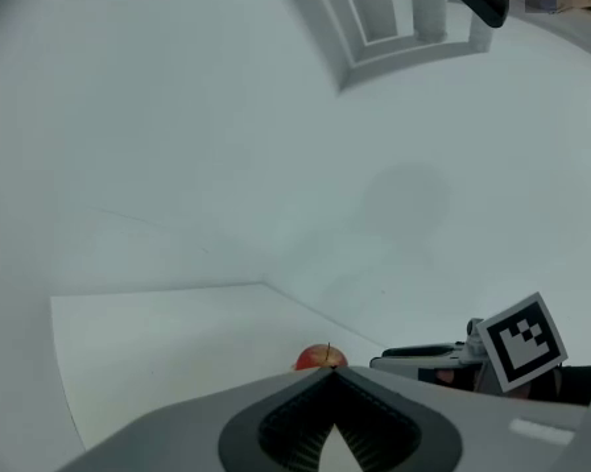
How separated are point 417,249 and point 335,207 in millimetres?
296

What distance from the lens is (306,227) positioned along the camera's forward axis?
0.702 m

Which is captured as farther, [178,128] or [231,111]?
[231,111]

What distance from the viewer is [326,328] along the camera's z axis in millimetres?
519

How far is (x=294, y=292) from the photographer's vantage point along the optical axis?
682 mm

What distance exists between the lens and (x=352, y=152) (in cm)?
66.8

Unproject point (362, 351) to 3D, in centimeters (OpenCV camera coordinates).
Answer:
(16.3, 29.5, 43.3)

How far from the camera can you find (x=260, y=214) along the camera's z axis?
637 mm

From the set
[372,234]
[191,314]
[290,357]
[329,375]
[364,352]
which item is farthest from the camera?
[372,234]

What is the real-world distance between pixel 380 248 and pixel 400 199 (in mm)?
164

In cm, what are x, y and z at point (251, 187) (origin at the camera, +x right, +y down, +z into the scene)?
(-12.5, -13.6, 57.6)

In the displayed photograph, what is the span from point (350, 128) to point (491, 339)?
0.766 meters

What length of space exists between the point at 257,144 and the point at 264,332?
0.475m

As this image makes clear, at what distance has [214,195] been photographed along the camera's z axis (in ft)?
1.607

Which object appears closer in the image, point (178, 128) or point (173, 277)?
point (178, 128)

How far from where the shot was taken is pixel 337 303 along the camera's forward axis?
1.959 ft

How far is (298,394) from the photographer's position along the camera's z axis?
0.223 ft

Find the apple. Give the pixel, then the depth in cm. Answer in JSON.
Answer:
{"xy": [321, 357], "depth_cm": 24.2}
